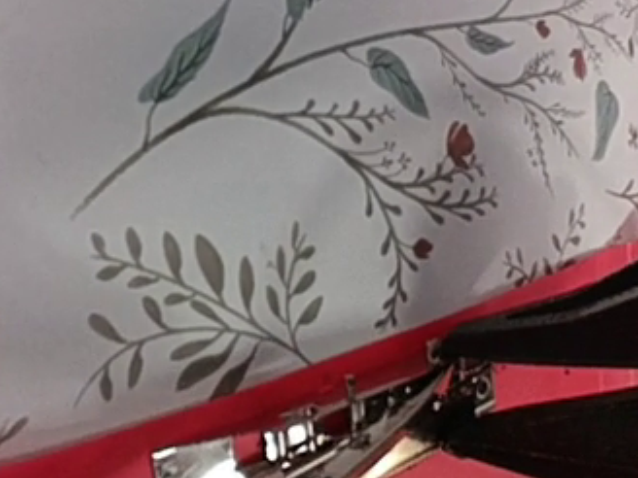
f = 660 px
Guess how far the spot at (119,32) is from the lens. 108 mm.
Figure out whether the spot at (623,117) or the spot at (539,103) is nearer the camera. The spot at (539,103).
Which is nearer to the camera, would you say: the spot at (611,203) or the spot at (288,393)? The spot at (288,393).
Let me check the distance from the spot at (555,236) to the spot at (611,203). 44 mm.
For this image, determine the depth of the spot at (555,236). 199 mm.
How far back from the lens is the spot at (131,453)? 109 mm.
